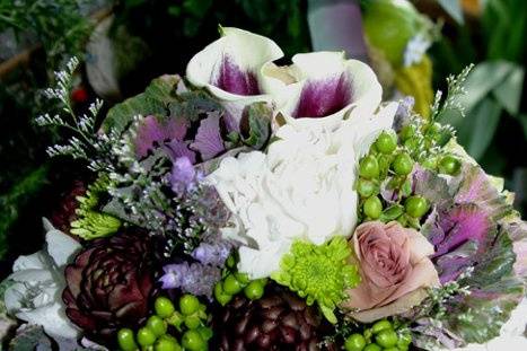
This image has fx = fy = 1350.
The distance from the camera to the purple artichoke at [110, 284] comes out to 76.5 cm.
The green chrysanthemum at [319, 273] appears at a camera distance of 77.4 cm.
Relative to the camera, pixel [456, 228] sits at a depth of 79.8 cm.
